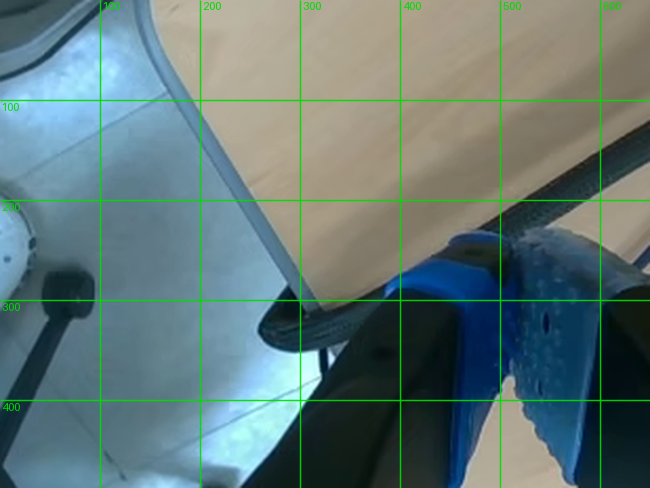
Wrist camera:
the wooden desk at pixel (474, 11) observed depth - 0.322m
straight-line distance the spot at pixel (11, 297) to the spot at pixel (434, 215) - 0.928m
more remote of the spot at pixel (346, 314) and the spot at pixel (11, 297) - the spot at pixel (11, 297)
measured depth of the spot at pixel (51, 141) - 1.073m
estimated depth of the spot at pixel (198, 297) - 1.126m
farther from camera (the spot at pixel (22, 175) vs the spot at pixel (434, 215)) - the spot at pixel (22, 175)
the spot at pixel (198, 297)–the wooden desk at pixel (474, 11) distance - 0.850m
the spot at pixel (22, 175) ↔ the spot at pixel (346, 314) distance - 0.843m
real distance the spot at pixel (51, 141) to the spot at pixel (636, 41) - 0.884m
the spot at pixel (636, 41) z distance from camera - 0.319m
